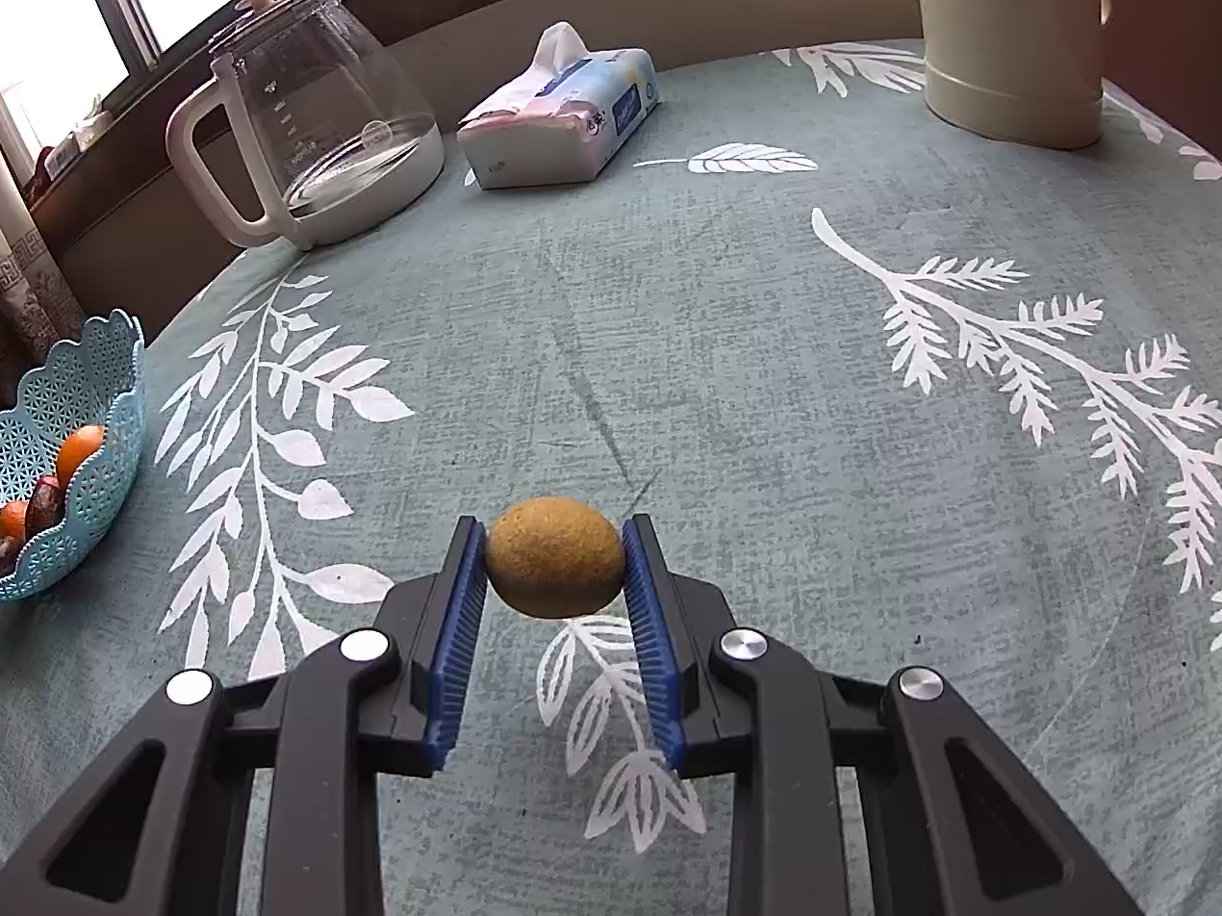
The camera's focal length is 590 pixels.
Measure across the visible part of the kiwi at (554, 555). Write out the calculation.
Real span ≈ 2.5 cm
Edges: (554, 496), (554, 618)
Apparent span = 618 - 496 = 122 px
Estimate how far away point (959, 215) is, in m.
0.205
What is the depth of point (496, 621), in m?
0.157
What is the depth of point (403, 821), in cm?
11.8
